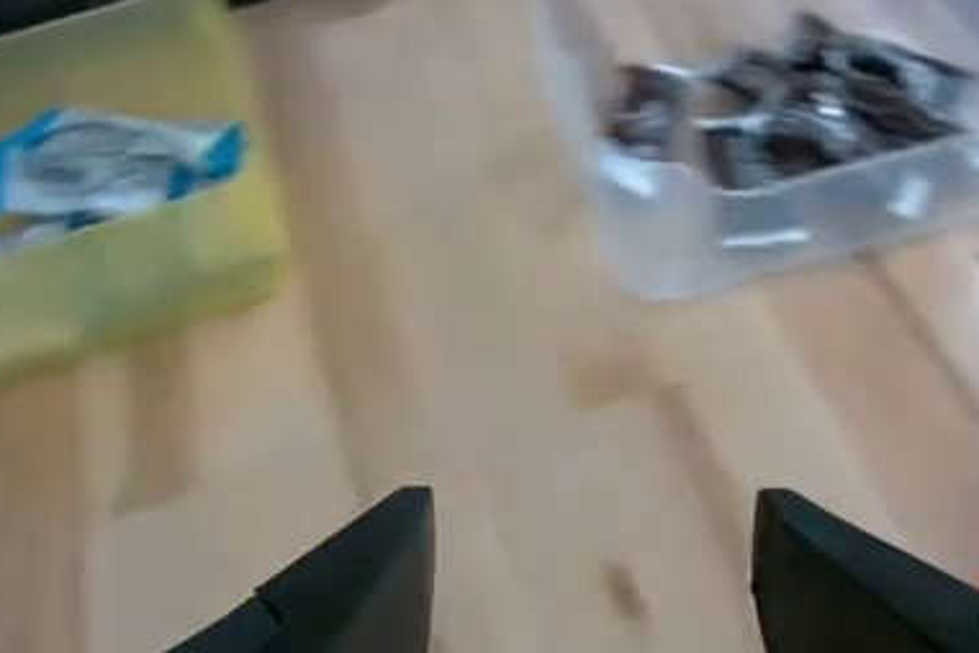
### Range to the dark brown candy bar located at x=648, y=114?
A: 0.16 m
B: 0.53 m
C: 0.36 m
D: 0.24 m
C

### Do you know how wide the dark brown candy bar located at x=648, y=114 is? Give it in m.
0.03 m

